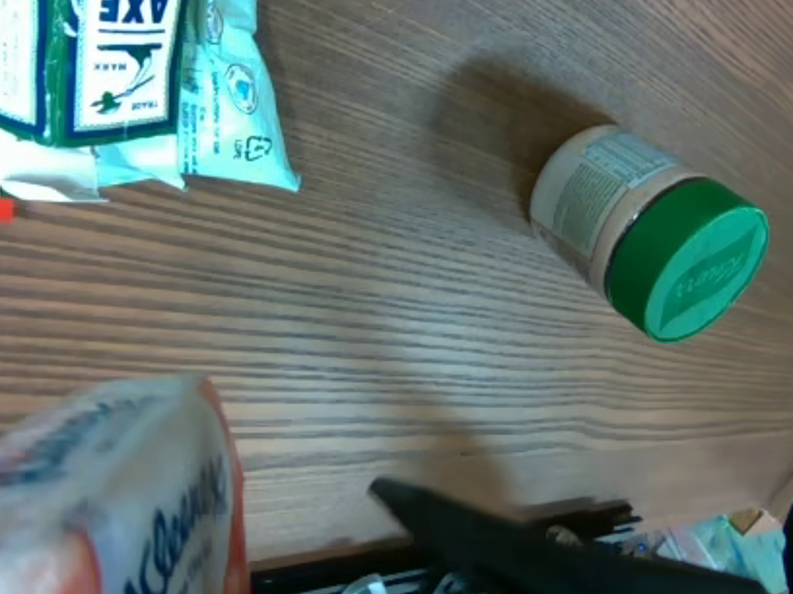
<question>Which way is the green packet located at (61, 22) from the fingertips, left or right, and how far? (in centimetres) Use signs: + is right.</question>
<answer>-7.3</answer>
<question>In the image, to point at the green packet located at (61, 22), up or down for the end effector?</question>
<answer>up</answer>
<question>how far ahead along the gripper direction is the green packet located at (61, 22)
(in centimetres)</question>
<answer>5.6</answer>
